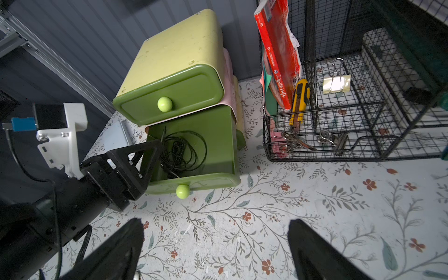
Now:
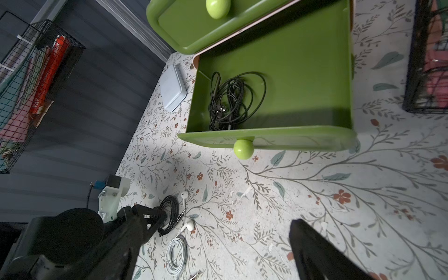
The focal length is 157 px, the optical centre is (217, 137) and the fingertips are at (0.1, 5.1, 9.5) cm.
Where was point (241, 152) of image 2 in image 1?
[181, 194]
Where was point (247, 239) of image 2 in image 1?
[189, 269]
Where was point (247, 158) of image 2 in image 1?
[186, 199]
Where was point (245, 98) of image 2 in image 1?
[185, 154]
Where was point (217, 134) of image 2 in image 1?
[164, 183]
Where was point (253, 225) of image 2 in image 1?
[194, 256]
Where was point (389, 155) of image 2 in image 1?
[265, 185]
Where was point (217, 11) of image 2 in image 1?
[164, 109]
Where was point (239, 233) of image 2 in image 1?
[183, 267]
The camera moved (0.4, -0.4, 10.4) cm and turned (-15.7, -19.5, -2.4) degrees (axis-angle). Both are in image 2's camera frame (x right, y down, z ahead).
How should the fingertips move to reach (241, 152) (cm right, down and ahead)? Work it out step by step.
In image 1: (181, 194)
Lens distortion: small
Without the rotation = (181, 194) rotated by (15.7, 19.5, 2.4) degrees = (235, 147)
Parallax in x = 235 − 241 = -6 px, too small to triangulate
Depth by eye ≈ 17.7 cm
Right of the camera = (x − centre x) × depth ÷ focal length = (241 − 217) × 17.7 ÷ 157 = 2.7 cm
Down from the camera = (y − centre y) × depth ÷ focal length = (152 − 137) × 17.7 ÷ 157 = 1.7 cm
Offset = (right, down, depth) − fingertips = (2.7, 1.7, 17.7) − (0.1, 5.1, 9.5) = (2.6, -3.4, 8.2) cm
Would closing now pinch that exact spot? no
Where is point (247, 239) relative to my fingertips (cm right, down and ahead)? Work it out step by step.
In image 1: (189, 269)
Lens distortion: small
Without the rotation = (189, 269) rotated by (15.7, 19.5, 2.4) degrees = (240, 207)
Parallax in y = 207 − 239 = -32 px
Pixels from centre = 207 − 137 = 70 px
Depth = (focal length × move down − pixels from centre × move ahead) ÷ parallax = (157 × (-0.4) − 70 × 10.4) ÷ (-32) = (-62.8 − 728) ÷ (-32) = -790.8 ÷ (-32) = 24.7 cm
Right of the camera ≈ 4.8 cm
Down from the camera ≈ 14.9 cm
Offset = (right, down, depth) − fingertips = (4.8, 14.9, 24.7) − (0.1, 5.1, 9.5) = (4.7, 9.8, 15.2) cm
Would closing now pinch that exact spot? no
